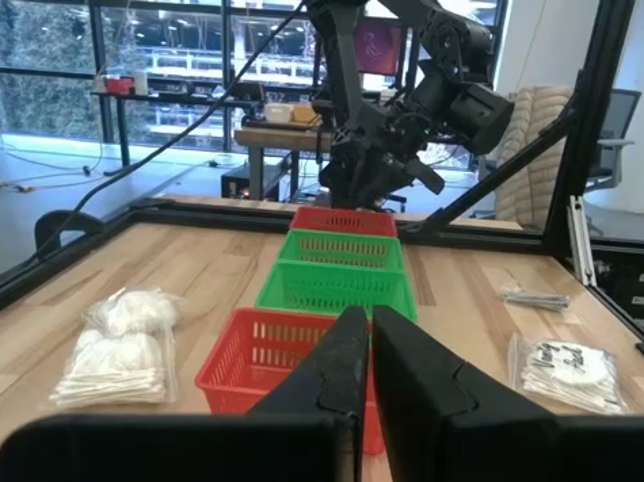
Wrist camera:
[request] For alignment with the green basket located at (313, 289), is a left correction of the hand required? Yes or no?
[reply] Yes
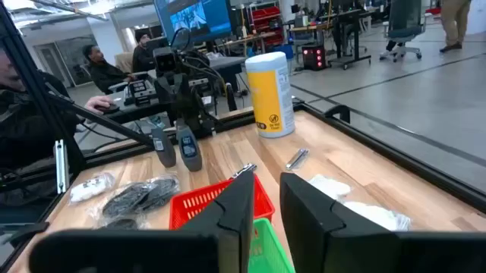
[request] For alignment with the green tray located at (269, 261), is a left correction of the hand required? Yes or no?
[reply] No
